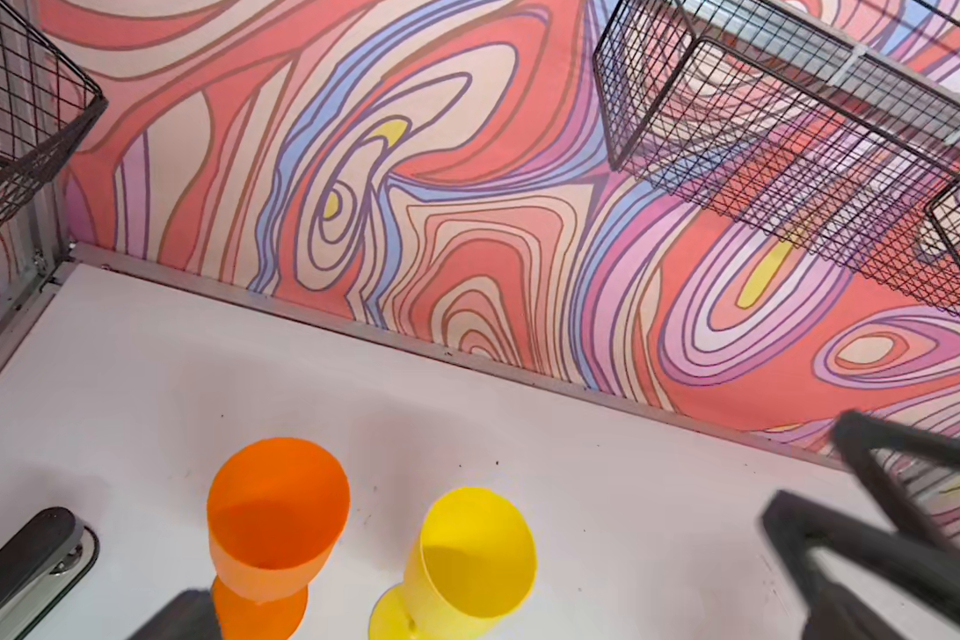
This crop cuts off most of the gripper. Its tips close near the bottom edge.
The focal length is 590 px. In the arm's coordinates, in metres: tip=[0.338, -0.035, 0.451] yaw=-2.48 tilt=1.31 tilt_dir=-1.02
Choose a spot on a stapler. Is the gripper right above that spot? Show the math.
Stapler: at (47, 557)
Going straight down, the gripper lands: below the picture
Gap right in the picture ~ -0.163 m
Gap up in the picture ~ 0.147 m
Picture right, in the arm's axes = (cos(yaw), sin(yaw)) = (cos(-2.48), sin(-2.48)) = (-0.789, -0.614)
Picture up, in the arm's axes = (-sin(yaw), cos(yaw)) = (0.614, -0.789)
Move = gap right * picture right + gap up * picture up = -0.163 * (-0.789, -0.614) + 0.147 * (0.614, -0.789) = (0.219, -0.016) m
Target = tip + move = (0.338, -0.035) + (0.219, -0.016) = (0.557, -0.051) m
Length of the move = sqrt(0.219**2 + (-0.016)**2) = 0.220 m
Lined up (within 0.02 m)? 0.220 >= 0.02, so no
